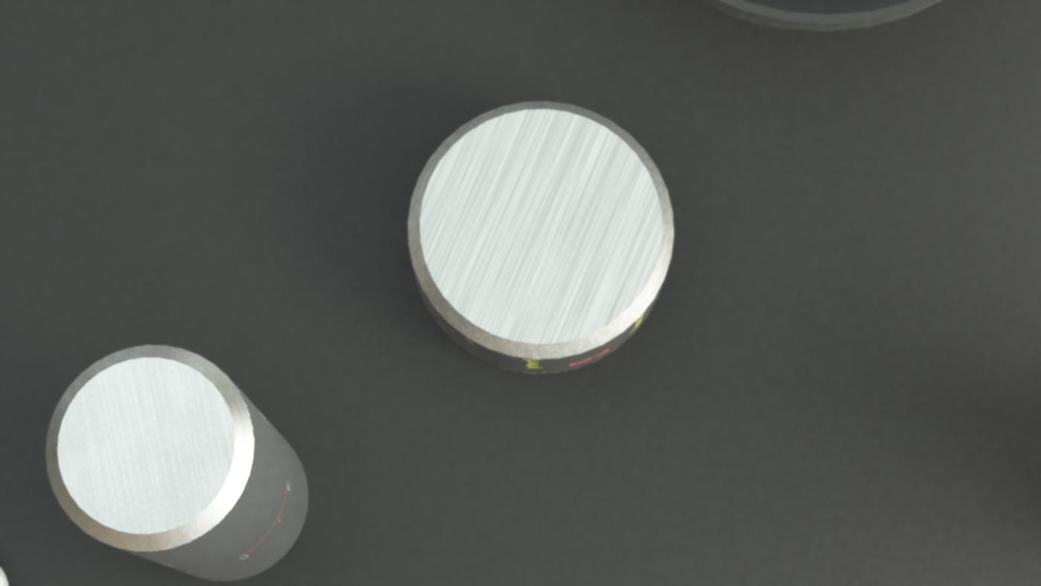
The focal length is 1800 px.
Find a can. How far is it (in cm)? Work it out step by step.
Pixel: (540, 236)
Edge pixels: (513, 104), (570, 369)
Size in pixels = √((570 - 513)² + (369 - 104)²) = 271 px
Real size ≈ 8.7 cm
Depth = focal length × real size / size in pixels = 1800 × 8.7 / 271 = 57.8 cm
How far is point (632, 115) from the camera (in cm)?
61.4
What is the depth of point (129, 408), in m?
0.46
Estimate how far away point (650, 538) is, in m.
0.58
